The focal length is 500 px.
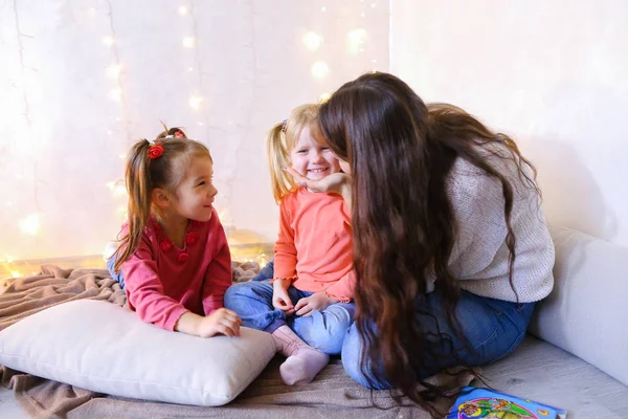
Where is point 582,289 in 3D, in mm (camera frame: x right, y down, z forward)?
(575, 171, 1064)

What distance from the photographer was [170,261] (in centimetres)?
131

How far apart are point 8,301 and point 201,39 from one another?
3.91 ft

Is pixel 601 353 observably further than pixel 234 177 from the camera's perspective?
No

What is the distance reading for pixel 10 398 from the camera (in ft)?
3.50

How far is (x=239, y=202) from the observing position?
2.20m

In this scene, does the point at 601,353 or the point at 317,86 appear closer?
the point at 601,353

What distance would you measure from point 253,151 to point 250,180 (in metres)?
0.13

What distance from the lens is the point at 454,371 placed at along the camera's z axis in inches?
41.3

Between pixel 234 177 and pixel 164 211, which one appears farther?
pixel 234 177

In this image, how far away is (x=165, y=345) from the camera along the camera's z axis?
1.02 m

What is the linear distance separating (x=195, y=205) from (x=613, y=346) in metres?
0.99

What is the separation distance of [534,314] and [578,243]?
0.20 metres

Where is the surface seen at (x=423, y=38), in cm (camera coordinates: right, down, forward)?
(42, -66, 193)

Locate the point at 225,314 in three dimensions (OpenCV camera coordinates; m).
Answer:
(-0.19, 0.23, 1.07)

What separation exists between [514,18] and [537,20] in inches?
3.8

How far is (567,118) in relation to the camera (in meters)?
1.19

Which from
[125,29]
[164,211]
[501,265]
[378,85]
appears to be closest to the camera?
[378,85]

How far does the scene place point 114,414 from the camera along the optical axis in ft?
3.16

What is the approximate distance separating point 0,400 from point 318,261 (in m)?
0.77

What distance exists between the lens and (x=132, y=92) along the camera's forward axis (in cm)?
201

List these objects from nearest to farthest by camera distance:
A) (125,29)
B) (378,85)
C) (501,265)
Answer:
(378,85) → (501,265) → (125,29)

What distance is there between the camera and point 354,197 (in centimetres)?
88
